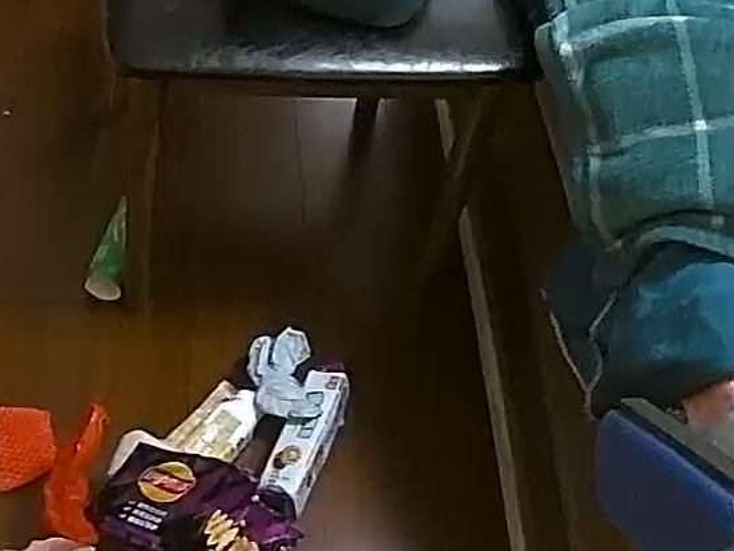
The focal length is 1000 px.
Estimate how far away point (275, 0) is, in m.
0.950
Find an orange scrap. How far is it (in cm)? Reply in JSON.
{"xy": [71, 471], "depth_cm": 103.5}
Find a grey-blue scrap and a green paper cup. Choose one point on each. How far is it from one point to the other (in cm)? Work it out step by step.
Grey-blue scrap: pixel (283, 365), depth ≈ 114.8 cm
Green paper cup: pixel (108, 252), depth ≈ 123.0 cm
Difference in the image plane ≈ 25.2 cm
Depth difference = 123.0 - 114.8 = 8.2 cm
Distance = √(difference in the image plane² + depth difference²) = √(25.2² + 8.2²) = 26.5 cm
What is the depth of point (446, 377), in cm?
122.2
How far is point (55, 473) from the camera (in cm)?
104.6
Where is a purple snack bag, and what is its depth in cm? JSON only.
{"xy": [197, 518], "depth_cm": 98.1}
